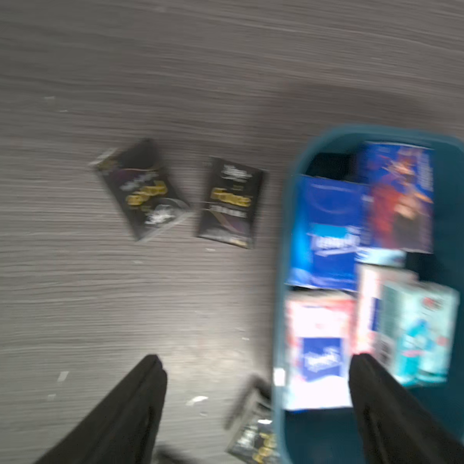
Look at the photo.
Q1. The black packet seen at column 133, row 171 doesn't move. Which way, right or left, does the box seen at column 396, row 171 need to travel in the image to reach it?
A1. left

Q2. If the camera stays put, does the blue packet seen at column 326, row 232 need to go right or left to end up horizontally centred?
A2. left

Q3. Is the blue packet seen at column 326, row 232 narrow enough for gripper fingers that max out at 6.4 cm? Reply YES or NO.
A3. YES

